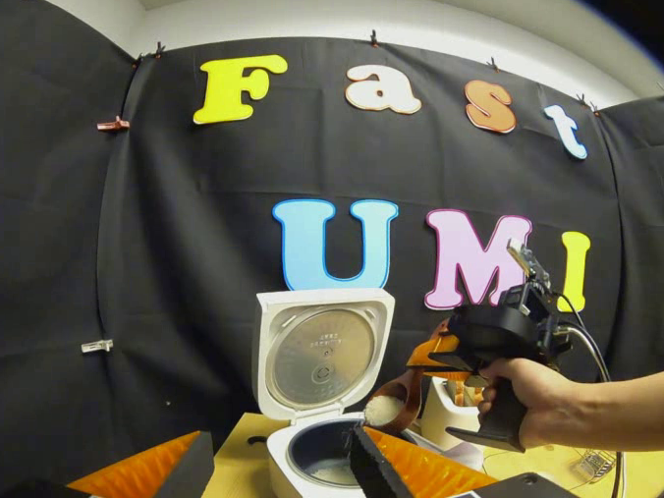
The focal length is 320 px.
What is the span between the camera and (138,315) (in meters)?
0.73

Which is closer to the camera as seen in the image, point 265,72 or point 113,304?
point 113,304

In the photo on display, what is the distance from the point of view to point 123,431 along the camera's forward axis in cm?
64.4

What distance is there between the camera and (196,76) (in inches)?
32.68

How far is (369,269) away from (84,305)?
77.1cm

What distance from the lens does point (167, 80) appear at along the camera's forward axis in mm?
818

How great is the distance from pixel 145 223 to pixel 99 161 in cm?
26.9

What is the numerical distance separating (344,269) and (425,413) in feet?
1.53

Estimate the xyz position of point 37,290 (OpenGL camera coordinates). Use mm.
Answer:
(-658, -80, -475)

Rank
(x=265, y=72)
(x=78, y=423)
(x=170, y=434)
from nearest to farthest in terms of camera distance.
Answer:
1. (x=78, y=423)
2. (x=170, y=434)
3. (x=265, y=72)

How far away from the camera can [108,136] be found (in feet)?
2.39

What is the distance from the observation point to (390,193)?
0.85 metres

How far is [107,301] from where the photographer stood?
27.31 inches

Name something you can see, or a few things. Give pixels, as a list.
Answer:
- wire holder (593, 466)

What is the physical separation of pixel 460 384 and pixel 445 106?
0.91 meters

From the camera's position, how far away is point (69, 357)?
1.754ft

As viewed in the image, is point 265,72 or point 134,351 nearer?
point 134,351

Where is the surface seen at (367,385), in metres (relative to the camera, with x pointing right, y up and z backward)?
(0.078, -0.289, -0.544)
